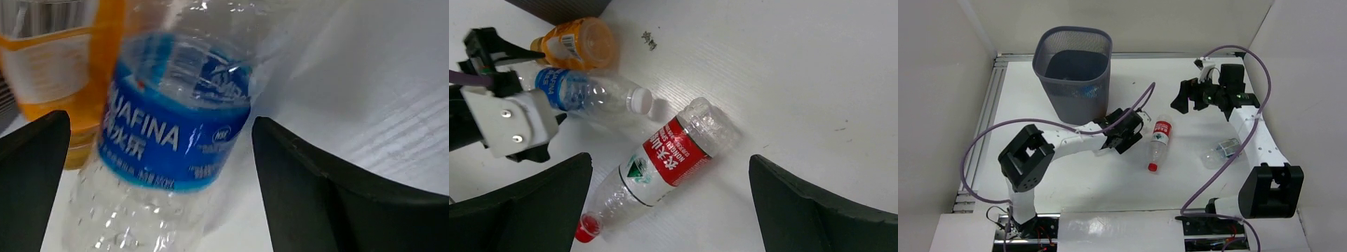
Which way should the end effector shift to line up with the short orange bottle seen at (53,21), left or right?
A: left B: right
A
